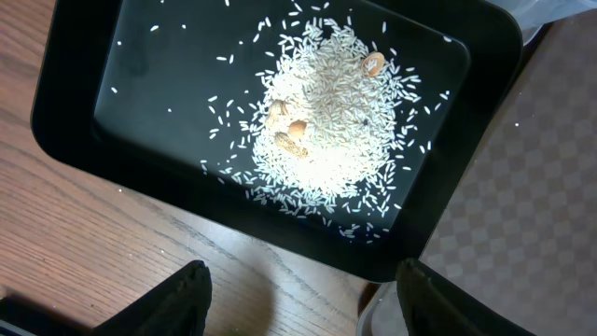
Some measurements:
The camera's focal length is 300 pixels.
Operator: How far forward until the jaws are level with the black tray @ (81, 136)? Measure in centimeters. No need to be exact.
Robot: 14 centimeters
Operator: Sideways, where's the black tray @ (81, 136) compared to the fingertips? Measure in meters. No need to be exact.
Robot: 0.16 meters to the left
